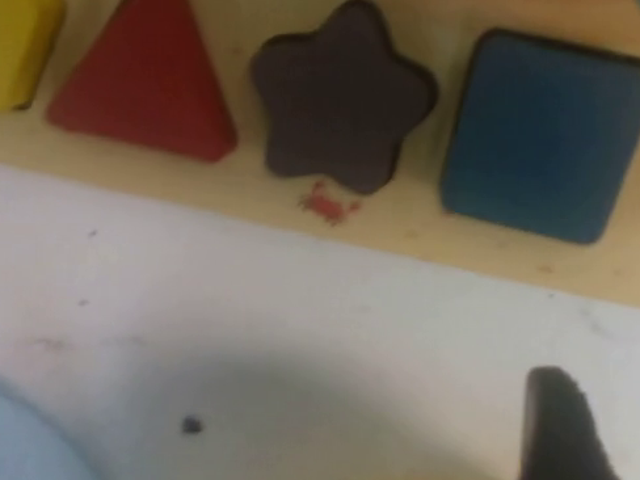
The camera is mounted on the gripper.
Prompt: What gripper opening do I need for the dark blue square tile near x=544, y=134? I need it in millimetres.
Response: around 34mm

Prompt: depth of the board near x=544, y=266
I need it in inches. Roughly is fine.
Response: around 7in

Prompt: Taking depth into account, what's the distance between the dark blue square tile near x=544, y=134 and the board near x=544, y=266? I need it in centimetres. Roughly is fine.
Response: around 3cm

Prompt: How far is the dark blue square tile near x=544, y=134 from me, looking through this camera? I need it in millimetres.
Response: around 149mm

